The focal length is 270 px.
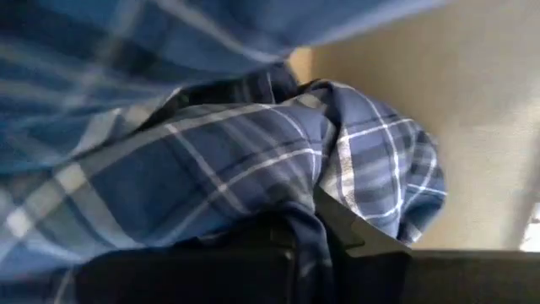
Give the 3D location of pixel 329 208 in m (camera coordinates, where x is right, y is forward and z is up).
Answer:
(0.017, 0.079, -0.016)

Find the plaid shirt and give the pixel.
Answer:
(283, 173)

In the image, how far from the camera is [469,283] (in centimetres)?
3.5

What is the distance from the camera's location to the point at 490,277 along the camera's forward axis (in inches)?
1.35

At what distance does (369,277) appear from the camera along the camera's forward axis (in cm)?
4.8

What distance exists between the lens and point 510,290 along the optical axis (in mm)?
35

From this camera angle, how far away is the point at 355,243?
61mm

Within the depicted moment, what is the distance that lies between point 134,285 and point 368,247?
0.045 meters

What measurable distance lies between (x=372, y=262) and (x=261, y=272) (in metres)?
0.024

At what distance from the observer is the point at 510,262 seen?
3.4 cm

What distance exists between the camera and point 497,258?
0.112ft

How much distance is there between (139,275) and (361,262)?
3.9cm

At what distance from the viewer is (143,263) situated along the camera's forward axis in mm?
34

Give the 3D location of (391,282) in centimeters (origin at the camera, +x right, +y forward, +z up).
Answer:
(1.8, 4.0, -1.9)

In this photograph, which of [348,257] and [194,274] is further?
[348,257]

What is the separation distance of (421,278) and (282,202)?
1.81 inches

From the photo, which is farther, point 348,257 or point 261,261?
point 348,257
